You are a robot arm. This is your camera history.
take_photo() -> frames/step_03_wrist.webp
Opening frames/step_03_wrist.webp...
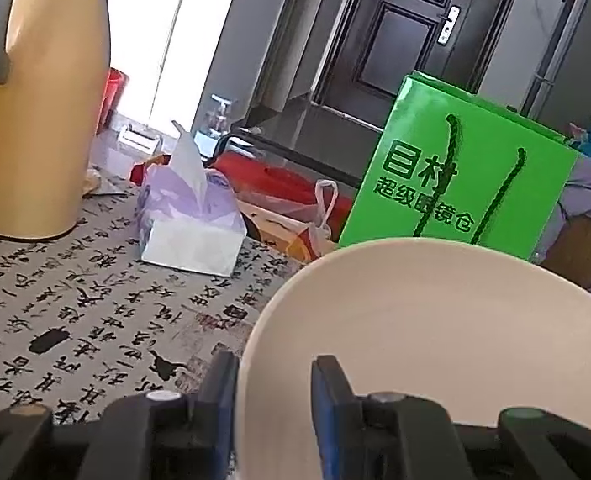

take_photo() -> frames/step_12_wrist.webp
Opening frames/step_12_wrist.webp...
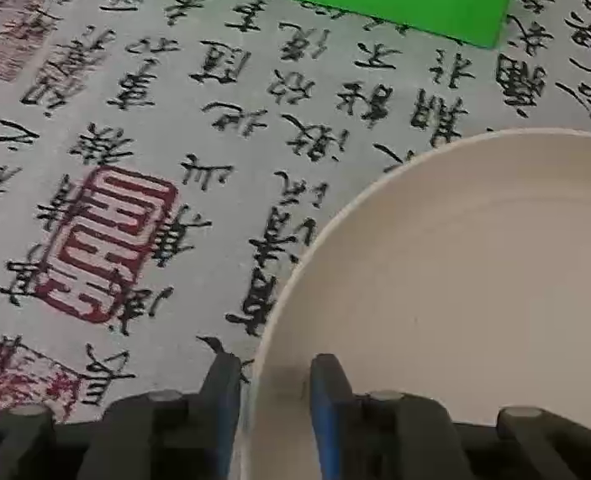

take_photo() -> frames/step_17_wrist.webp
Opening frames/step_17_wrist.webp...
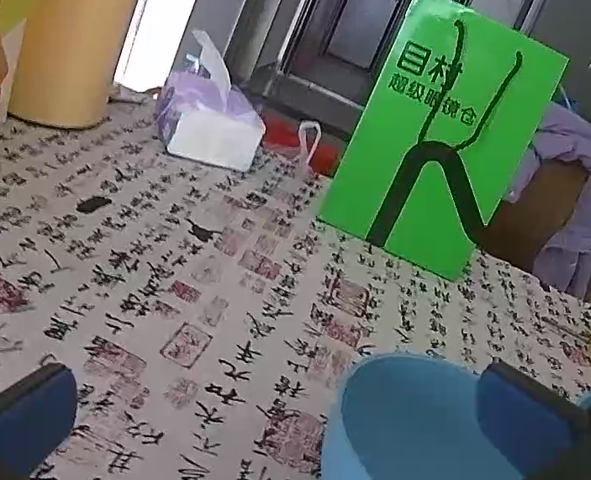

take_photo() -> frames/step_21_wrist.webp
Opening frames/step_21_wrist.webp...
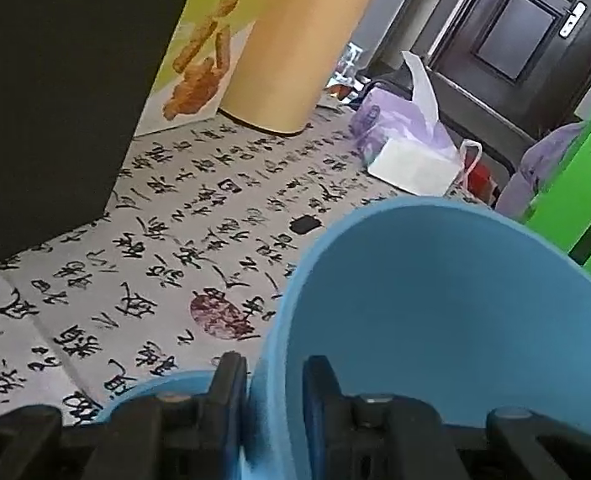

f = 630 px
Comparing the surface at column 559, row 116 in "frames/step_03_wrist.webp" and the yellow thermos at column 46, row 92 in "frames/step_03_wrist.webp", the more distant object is the surface at column 559, row 116 in "frames/step_03_wrist.webp".
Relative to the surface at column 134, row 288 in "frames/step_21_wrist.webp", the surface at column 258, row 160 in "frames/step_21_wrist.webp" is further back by 219mm.
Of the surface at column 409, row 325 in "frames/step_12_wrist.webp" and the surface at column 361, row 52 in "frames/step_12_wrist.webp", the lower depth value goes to the surface at column 409, row 325 in "frames/step_12_wrist.webp".
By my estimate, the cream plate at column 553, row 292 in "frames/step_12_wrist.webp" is 199mm from the camera.
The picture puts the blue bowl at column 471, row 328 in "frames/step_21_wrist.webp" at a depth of 215mm.
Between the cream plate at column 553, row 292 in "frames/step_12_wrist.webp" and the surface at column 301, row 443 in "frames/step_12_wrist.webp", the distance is 99mm.
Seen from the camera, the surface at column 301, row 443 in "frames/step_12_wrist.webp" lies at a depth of 165mm.
